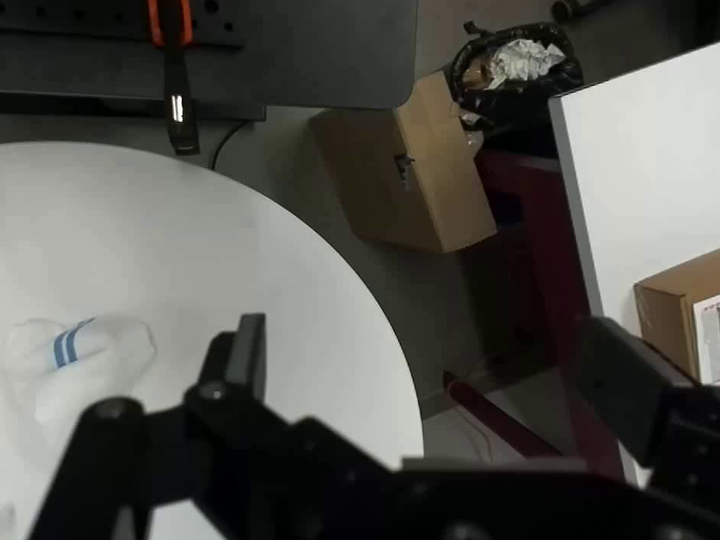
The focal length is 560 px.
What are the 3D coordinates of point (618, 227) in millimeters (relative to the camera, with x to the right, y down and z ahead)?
(320, -53, 733)

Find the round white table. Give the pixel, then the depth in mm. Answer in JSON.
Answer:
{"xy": [281, 257], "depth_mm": 688}

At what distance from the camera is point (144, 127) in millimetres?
1089

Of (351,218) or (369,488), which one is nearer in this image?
(369,488)

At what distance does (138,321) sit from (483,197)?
0.643m

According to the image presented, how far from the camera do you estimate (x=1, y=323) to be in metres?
0.604

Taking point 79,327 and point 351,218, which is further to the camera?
point 351,218

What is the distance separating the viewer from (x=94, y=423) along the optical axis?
99 mm

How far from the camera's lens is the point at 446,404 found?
1638mm

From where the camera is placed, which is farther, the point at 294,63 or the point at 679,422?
the point at 294,63

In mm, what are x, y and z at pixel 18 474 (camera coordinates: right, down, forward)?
(-406, 243, 636)

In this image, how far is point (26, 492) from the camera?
643mm

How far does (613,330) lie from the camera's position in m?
0.152

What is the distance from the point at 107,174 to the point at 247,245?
177 mm

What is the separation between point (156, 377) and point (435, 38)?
116.6 centimetres

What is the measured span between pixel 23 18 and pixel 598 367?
1.591ft

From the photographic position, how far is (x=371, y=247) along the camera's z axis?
5.068ft

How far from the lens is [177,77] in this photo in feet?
1.518
